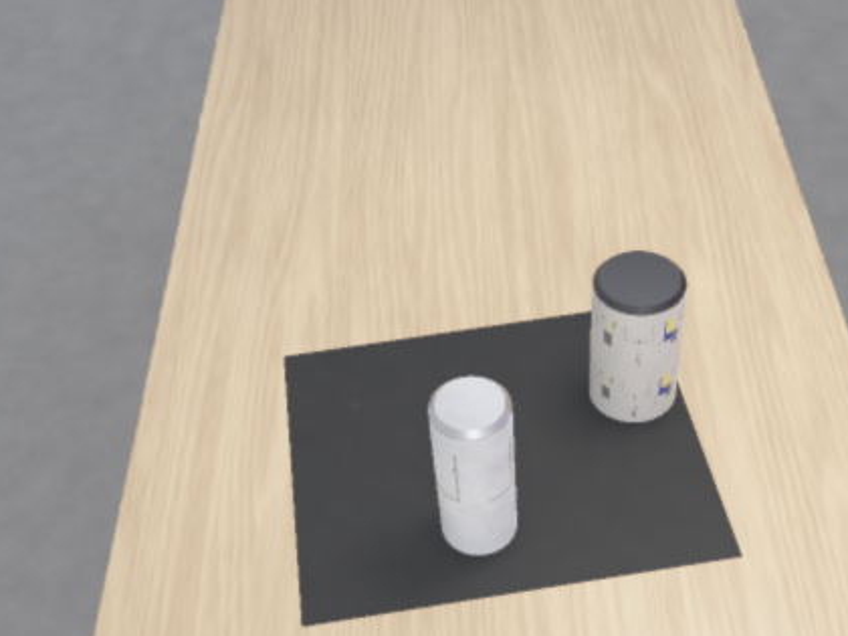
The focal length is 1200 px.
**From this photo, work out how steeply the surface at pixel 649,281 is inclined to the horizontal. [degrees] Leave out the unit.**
0

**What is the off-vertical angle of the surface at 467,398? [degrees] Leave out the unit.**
90

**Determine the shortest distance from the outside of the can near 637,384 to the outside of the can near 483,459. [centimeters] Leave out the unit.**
11

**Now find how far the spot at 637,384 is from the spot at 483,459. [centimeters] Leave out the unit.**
17

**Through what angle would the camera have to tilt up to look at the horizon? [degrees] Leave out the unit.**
44

